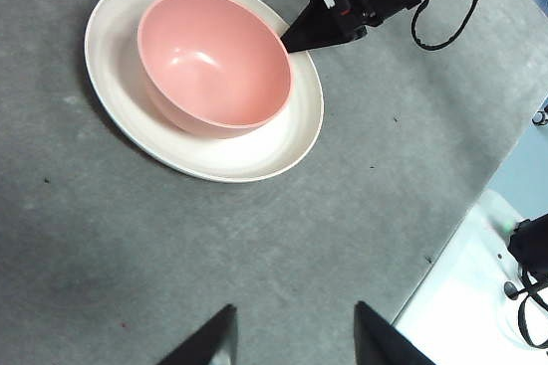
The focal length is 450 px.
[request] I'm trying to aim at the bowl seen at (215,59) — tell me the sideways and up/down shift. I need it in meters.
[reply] left 0.075 metres, up 0.054 metres
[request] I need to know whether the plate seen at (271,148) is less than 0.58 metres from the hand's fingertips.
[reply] yes
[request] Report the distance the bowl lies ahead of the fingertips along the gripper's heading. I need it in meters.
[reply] 0.327 metres
